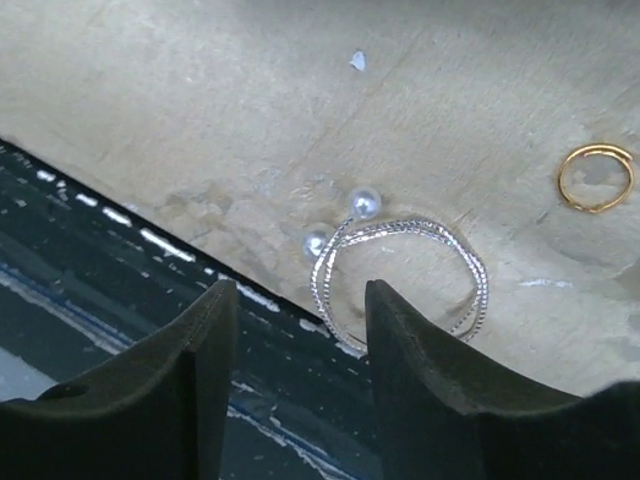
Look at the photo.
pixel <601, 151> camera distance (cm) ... 16.2
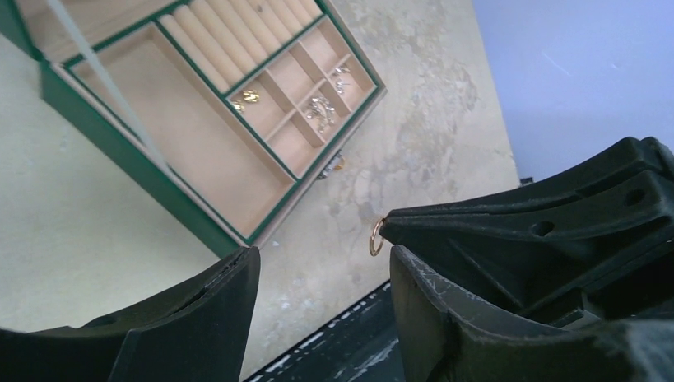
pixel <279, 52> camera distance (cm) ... 29.4
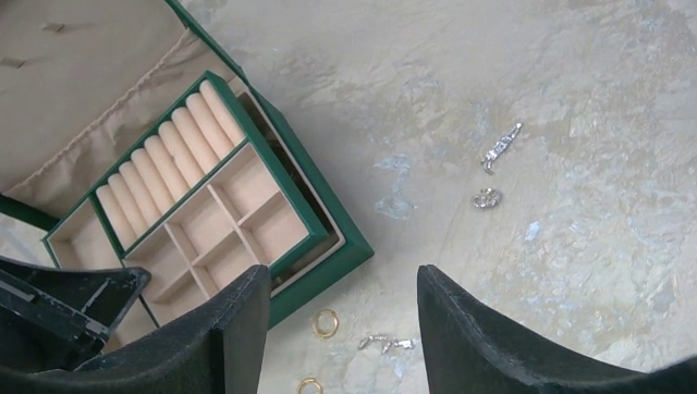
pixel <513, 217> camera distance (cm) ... 36.9
